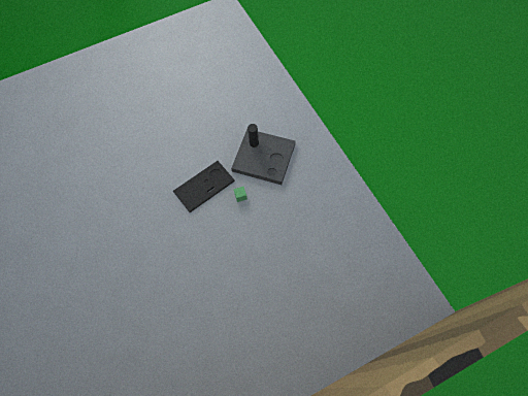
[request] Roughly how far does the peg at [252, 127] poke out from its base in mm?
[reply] 70 mm
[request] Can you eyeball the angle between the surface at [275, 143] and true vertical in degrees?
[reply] 90°
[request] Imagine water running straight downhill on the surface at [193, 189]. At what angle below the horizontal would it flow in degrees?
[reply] 0°
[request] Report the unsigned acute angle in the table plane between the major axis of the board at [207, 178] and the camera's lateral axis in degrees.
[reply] 38°
